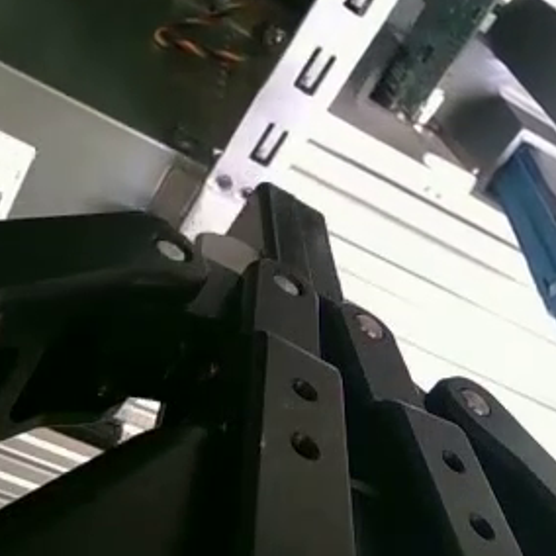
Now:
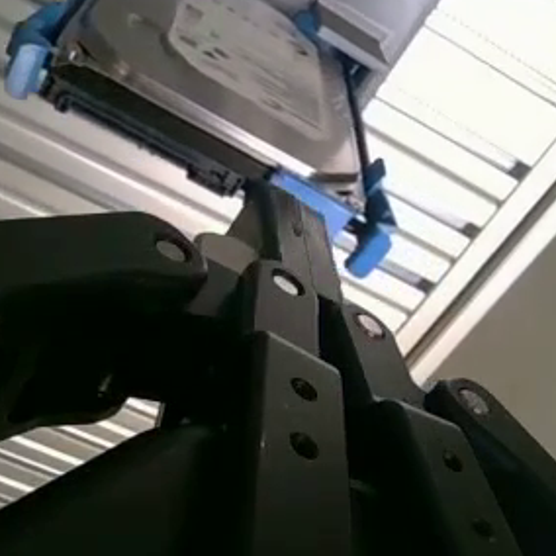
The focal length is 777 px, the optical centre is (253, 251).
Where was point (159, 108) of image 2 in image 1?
out of view
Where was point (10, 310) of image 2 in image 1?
on the gripper
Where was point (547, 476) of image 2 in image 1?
on the gripper
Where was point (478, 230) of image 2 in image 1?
out of view
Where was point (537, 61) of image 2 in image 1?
out of view
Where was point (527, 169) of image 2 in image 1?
out of view
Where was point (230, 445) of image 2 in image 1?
on the gripper
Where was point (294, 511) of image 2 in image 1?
on the gripper
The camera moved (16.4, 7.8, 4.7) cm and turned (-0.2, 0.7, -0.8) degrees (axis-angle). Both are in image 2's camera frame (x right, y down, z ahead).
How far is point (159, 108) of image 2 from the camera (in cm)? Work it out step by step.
Match in image 1: out of view, so can't triangulate
Depth ≈ 20.9 cm
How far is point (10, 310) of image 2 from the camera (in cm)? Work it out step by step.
Match in image 1: it moves with the camera, so can't triangulate
Depth ≈ 8.8 cm
